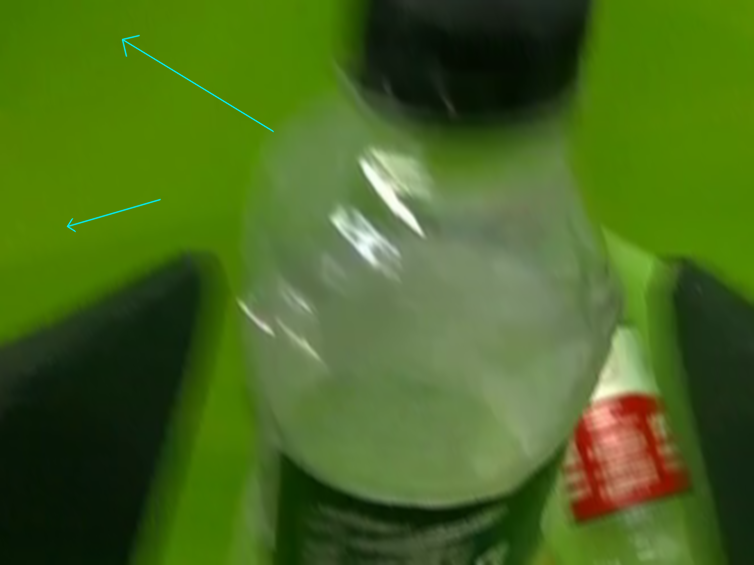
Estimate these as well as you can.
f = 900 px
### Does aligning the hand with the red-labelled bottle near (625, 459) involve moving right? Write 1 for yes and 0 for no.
1

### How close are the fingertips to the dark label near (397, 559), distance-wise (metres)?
0.069

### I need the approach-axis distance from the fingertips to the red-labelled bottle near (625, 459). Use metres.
0.088

